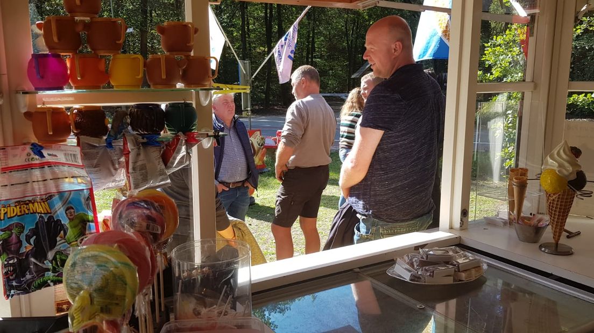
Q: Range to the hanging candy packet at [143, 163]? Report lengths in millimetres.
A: approx. 1273 mm
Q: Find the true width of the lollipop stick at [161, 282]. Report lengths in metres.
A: approx. 0.006 m
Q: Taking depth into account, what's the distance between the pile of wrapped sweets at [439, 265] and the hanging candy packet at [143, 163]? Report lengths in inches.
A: approx. 30.2 in
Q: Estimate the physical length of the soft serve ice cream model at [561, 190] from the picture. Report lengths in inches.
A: approx. 11.8 in
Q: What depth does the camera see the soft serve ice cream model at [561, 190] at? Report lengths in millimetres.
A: approx. 1728 mm
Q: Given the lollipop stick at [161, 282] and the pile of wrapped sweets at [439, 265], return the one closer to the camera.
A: the lollipop stick
